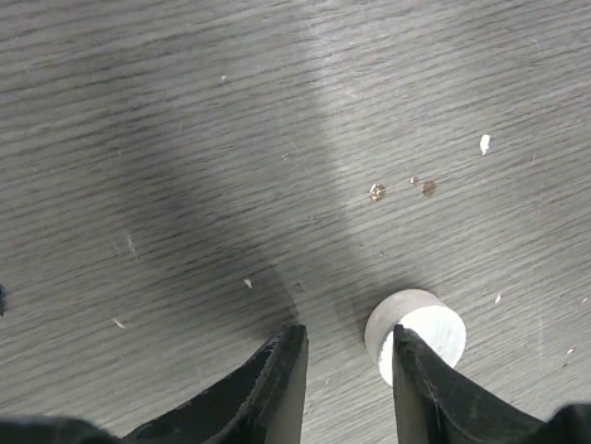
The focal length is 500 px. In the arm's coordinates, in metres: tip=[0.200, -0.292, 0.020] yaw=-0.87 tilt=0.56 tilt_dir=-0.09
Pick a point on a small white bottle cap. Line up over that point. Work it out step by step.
Small white bottle cap: pixel (413, 308)
Where the gripper would land: (335, 321)
Offset right in the picture ≈ 0.024 m
Offset up in the picture ≈ 0.005 m
Picture right, in the arm's axes = (cos(yaw), sin(yaw)) = (cos(-0.87), sin(-0.87)) = (0.645, -0.764)
Picture up, in the arm's axes = (-sin(yaw), cos(yaw)) = (0.764, 0.645)
Move = offset right × picture right + offset up × picture up = 0.024 × (0.645, -0.764) + 0.005 × (0.764, 0.645) = (0.019, -0.015) m
Target = tip + move = (0.200, -0.292) + (0.019, -0.015) = (0.219, -0.307) m
Length of the move = √(0.019² + (-0.015)²) = 0.024 m
Lined up before moving (within 0.02 m)? 0.024 ≥ 0.02, so no
